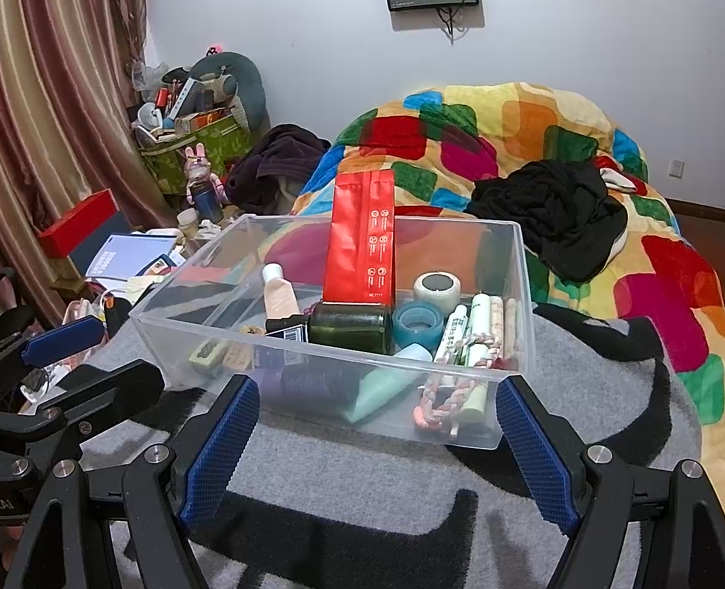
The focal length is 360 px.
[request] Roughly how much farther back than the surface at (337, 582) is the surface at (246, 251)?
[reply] 20.6 cm
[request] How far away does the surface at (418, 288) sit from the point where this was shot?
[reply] 28.0 cm
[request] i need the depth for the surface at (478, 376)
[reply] 14.6 cm
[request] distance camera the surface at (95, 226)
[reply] 89.3 cm
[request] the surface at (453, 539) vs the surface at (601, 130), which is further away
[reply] the surface at (601, 130)
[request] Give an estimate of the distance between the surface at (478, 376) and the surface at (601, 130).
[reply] 85.3 cm
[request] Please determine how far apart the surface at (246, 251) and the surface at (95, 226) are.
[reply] 94.3 cm
